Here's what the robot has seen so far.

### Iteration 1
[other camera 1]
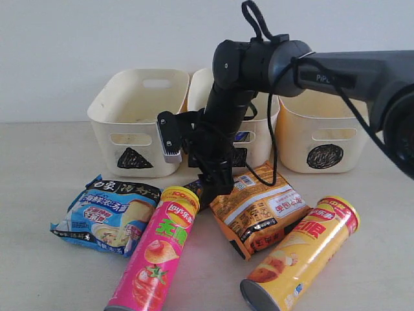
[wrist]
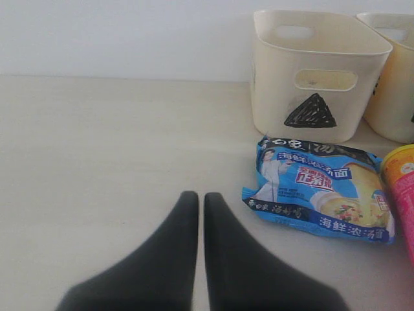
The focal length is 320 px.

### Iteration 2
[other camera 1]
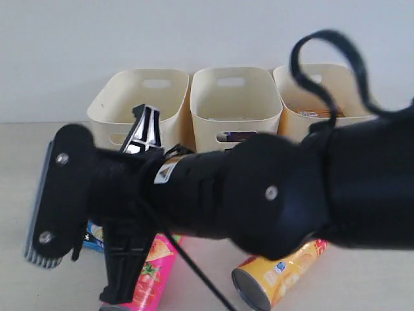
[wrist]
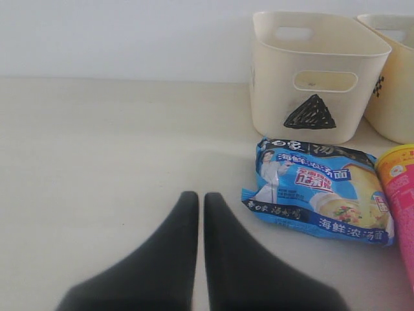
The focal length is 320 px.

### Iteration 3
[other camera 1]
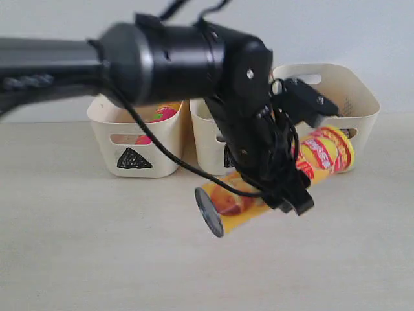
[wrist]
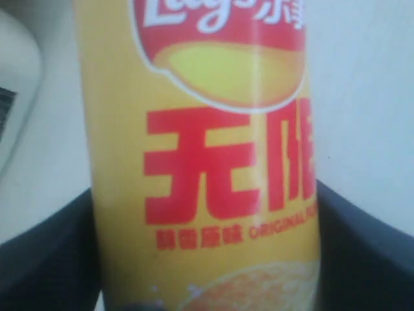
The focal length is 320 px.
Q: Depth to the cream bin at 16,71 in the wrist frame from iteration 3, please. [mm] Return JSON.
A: {"answer_mm": 242}
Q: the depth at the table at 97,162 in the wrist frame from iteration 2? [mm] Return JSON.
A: {"answer_mm": 446}
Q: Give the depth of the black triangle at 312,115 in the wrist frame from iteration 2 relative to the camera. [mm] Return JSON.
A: {"answer_mm": 457}
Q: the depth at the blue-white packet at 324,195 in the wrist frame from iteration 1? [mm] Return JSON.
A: {"answer_mm": 323}
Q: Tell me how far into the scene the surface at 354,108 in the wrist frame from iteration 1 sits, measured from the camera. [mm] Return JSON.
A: {"answer_mm": 459}
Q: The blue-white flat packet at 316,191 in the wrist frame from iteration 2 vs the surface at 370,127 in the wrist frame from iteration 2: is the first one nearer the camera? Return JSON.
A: {"answer": true}
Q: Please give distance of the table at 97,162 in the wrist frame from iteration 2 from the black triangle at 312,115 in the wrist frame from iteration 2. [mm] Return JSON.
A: {"answer_mm": 311}
